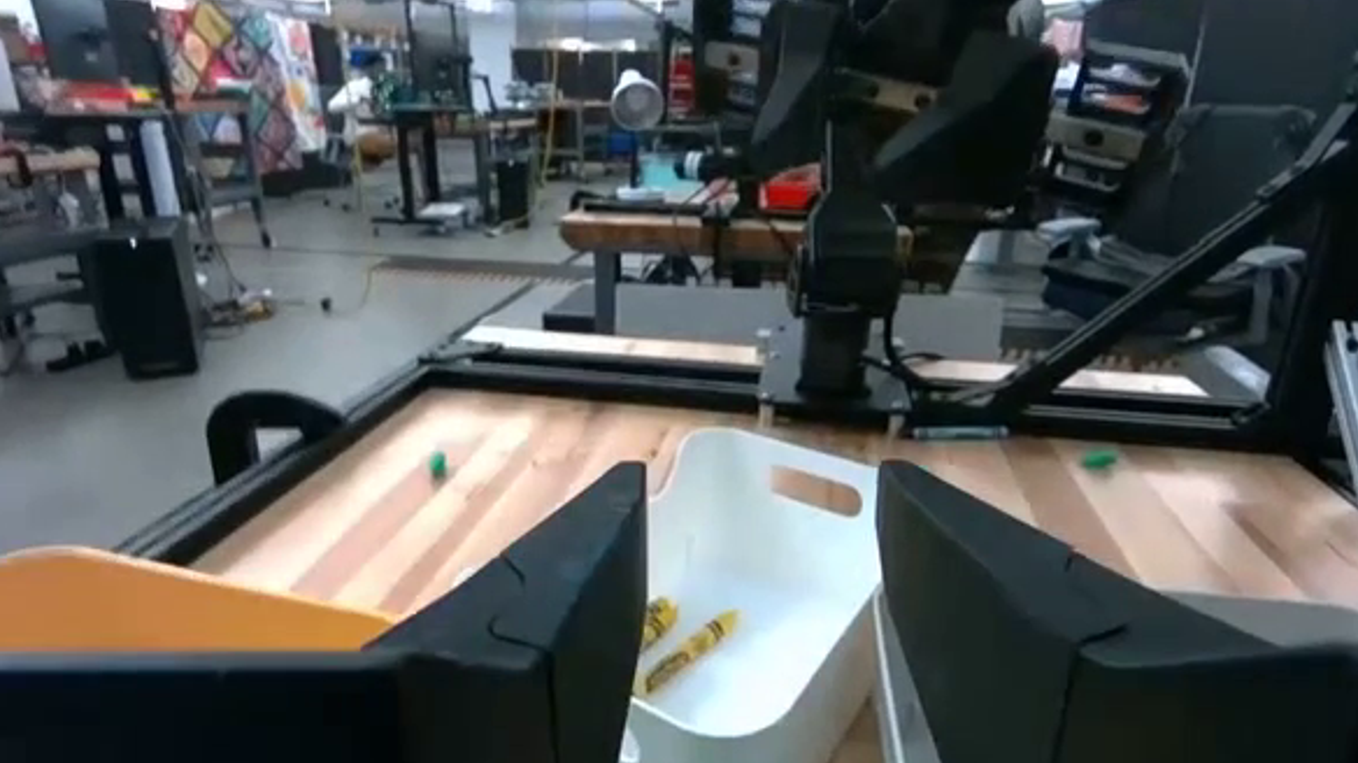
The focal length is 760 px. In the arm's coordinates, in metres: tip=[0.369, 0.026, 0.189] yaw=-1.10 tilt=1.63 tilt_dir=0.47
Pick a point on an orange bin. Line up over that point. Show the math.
Orange bin: at (140, 596)
Where the gripper would land: below the image
Error right in the image ~ -0.229 m
Error up in the image ~ 0.157 m
Image right, in the arm's axes = (cos(yaw), sin(yaw)) = (cos(-1.10), sin(-1.10)) = (0.454, -0.891)
Image up, in the arm's axes = (-sin(yaw), cos(yaw)) = (0.891, 0.454)
Move = error right * image right + error up * image up = -0.229 * (0.454, -0.891) + 0.157 * (0.891, 0.454) = (0.036, 0.275) m
Target = tip + move = (0.369, 0.026) + (0.036, 0.275) = (0.405, 0.301) m
Length of the move = sqrt(0.036**2 + 0.275**2) = 0.277 m
Lined up already (within 0.02 m)? 0.277 >= 0.02, so no
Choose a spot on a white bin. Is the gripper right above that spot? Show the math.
White bin: at (763, 573)
Where the gripper would land: below the image
Error right in the image ~ 0.030 m
Error up in the image ~ 0.268 m
Image right, in the arm's axes = (cos(yaw), sin(yaw)) = (cos(-1.10), sin(-1.10)) = (0.454, -0.891)
Image up, in the arm's axes = (-sin(yaw), cos(yaw)) = (0.891, 0.454)
Move = error right * image right + error up * image up = 0.030 * (0.454, -0.891) + 0.268 * (0.891, 0.454) = (0.252, 0.095) m
Target = tip + move = (0.369, 0.026) + (0.252, 0.095) = (0.621, 0.121) m
Length of the move = sqrt(0.252**2 + 0.095**2) = 0.269 m
Lined up (within 0.02 m)? 0.269 >= 0.02, so no
